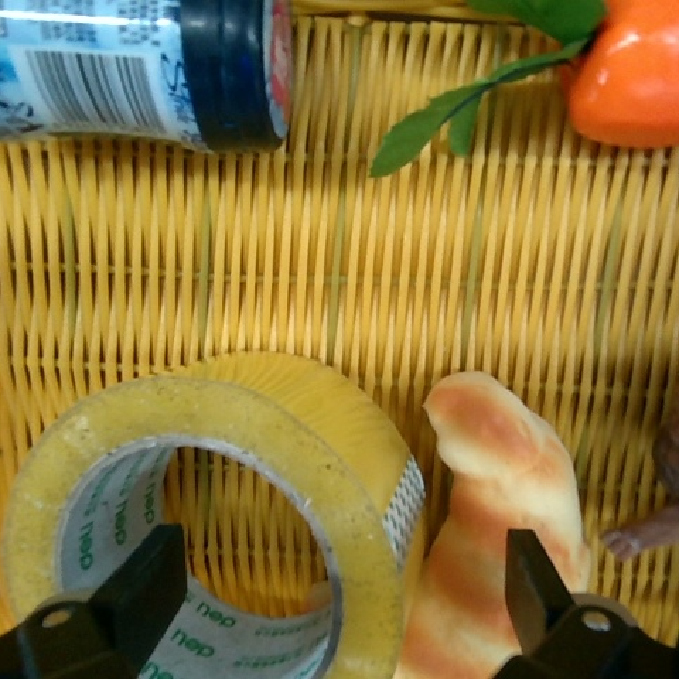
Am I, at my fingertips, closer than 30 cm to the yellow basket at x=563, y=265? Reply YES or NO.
YES.
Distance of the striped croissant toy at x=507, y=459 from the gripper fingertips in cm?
About 5.3 cm.
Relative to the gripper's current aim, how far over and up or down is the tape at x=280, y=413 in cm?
Left: 1.4 cm, up: 4.7 cm.
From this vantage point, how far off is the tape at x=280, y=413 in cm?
About 12.8 cm.
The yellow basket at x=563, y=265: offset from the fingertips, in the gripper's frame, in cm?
Right: 6.9 cm, up: 8.2 cm, forward: 2.4 cm.
